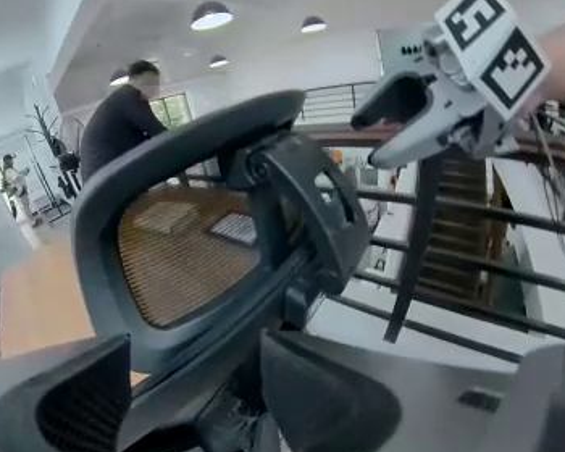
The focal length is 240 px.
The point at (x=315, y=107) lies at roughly 694.8 centimetres from the camera.
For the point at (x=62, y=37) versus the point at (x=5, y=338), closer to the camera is the point at (x=5, y=338).
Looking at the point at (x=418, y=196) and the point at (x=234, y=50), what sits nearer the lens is the point at (x=418, y=196).
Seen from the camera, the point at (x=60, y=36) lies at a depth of 119.0 centimetres.
